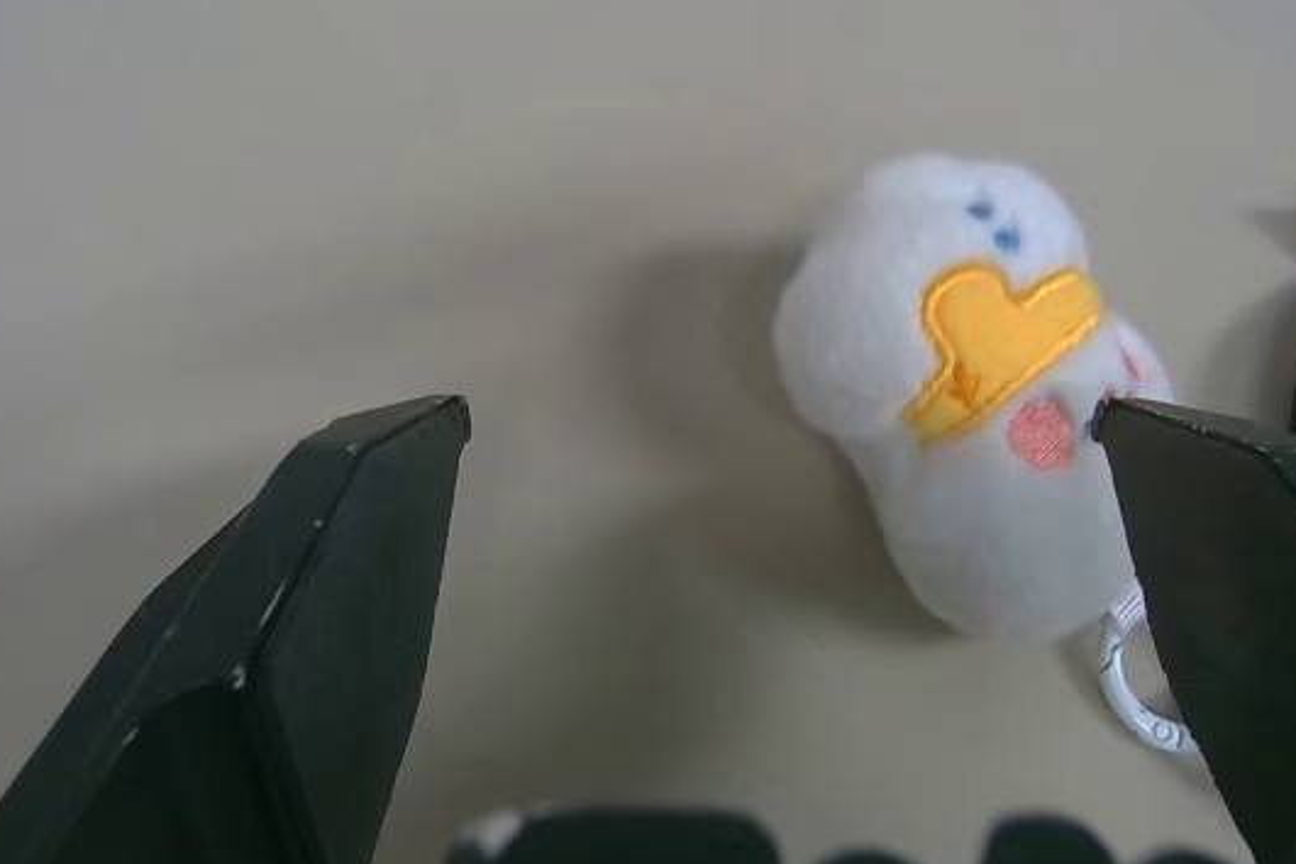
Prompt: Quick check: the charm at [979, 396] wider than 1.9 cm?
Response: Yep.

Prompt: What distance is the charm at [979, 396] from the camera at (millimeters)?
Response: 128 mm.

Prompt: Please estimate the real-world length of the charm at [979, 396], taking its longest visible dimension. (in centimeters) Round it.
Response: 7 cm.

